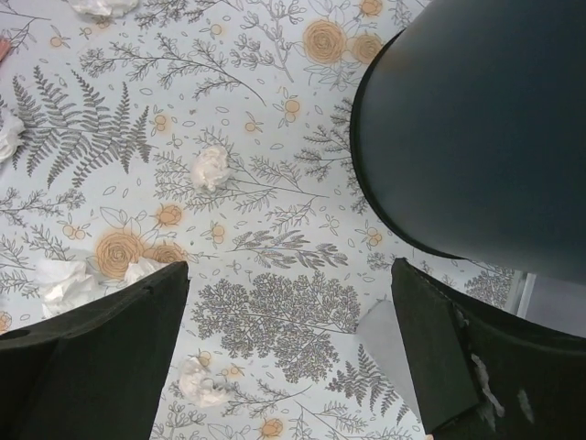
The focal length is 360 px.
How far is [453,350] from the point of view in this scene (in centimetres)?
9.2

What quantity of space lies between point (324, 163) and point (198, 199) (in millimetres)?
119

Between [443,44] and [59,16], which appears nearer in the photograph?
[443,44]

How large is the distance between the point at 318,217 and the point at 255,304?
9.8 centimetres

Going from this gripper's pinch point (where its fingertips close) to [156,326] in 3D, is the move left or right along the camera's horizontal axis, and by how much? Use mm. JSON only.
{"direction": "left", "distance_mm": 42}

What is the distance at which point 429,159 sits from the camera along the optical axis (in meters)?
0.216

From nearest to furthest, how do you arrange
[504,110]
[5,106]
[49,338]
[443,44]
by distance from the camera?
[49,338]
[504,110]
[443,44]
[5,106]

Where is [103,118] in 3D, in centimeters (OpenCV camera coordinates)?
(-16.4, -9.1, 30.9)

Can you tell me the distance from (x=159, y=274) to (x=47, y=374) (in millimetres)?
61

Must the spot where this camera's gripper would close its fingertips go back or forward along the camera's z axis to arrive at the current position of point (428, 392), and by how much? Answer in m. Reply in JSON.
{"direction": "back", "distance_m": 0.040}

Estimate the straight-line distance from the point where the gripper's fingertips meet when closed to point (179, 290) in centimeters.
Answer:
4.4

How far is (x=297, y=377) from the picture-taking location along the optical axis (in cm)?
33.9

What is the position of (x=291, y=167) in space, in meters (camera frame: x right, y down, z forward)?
(-0.002, -0.051, 0.328)

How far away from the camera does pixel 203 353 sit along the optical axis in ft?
1.077

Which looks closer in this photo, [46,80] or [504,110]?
[504,110]

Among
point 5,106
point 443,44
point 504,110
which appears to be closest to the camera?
point 504,110

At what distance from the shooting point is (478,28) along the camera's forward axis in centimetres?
16.2

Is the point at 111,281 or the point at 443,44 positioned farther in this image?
the point at 111,281

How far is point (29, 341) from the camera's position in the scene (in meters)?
0.067

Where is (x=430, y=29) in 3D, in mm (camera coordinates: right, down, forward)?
(80, -113, 207)

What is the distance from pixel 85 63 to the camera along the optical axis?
30.5 centimetres

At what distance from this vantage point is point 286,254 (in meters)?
0.331

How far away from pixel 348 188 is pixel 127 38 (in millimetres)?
233

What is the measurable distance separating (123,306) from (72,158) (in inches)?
10.63

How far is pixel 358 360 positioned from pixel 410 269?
245 millimetres

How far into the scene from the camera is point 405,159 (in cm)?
24.5

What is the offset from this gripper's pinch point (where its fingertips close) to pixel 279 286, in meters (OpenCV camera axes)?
(-0.011, 0.038, 0.183)
